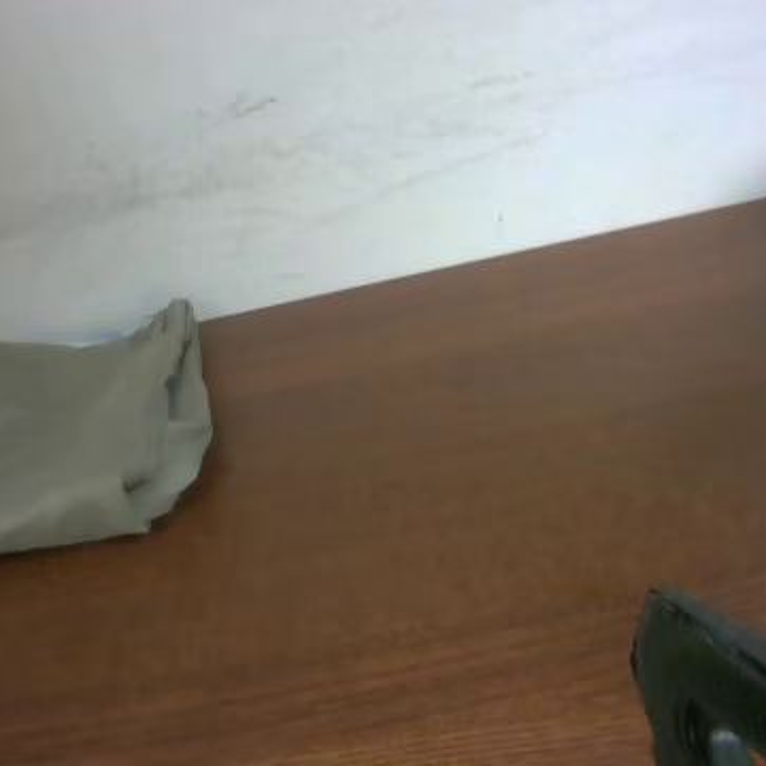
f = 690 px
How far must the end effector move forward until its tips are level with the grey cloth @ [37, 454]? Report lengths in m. 0.321 m
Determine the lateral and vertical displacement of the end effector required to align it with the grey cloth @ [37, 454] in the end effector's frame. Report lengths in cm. left: 18.0 cm, then down: 17.2 cm
